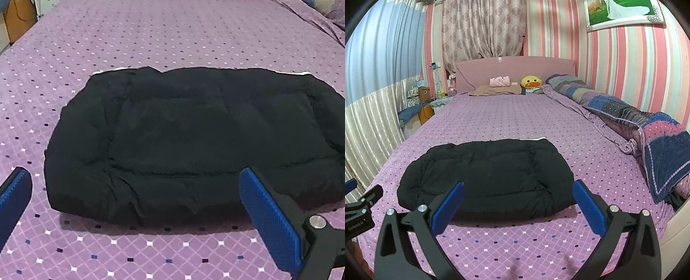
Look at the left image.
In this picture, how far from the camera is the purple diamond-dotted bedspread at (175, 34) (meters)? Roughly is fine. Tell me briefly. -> Measured from the camera, the purple diamond-dotted bedspread at (175, 34) is 0.84 m away.
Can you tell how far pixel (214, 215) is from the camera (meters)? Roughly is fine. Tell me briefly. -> From the lens, pixel (214, 215) is about 0.33 m away.
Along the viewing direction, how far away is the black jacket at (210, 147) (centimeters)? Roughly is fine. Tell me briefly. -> The black jacket at (210, 147) has a depth from the camera of 36 cm.
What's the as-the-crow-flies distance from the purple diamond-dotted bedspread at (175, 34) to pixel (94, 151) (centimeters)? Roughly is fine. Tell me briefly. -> Taking depth into account, the purple diamond-dotted bedspread at (175, 34) and pixel (94, 151) are 64 cm apart.
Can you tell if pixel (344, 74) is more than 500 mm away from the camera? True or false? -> True
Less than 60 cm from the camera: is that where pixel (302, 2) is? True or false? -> False
